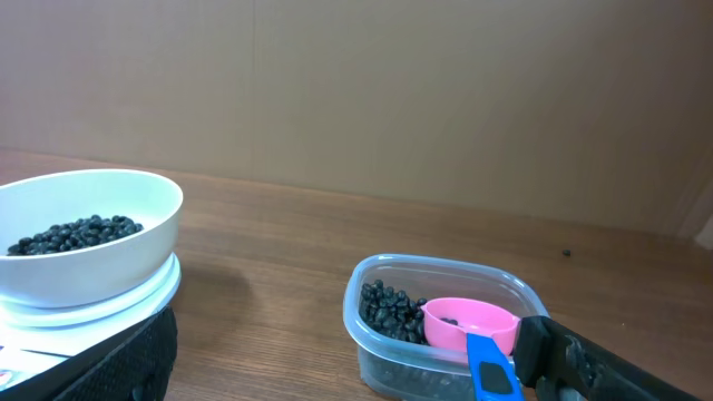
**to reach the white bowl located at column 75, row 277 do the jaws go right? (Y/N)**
N.

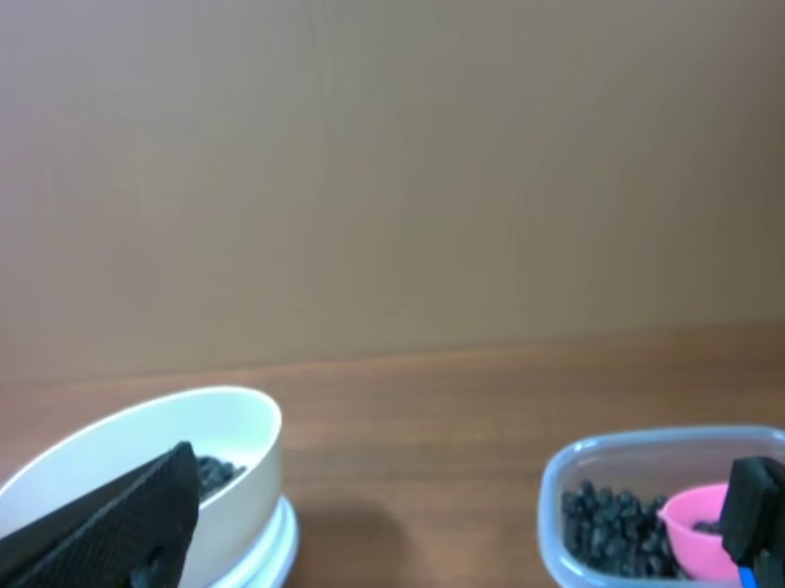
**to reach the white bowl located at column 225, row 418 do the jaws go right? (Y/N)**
N.

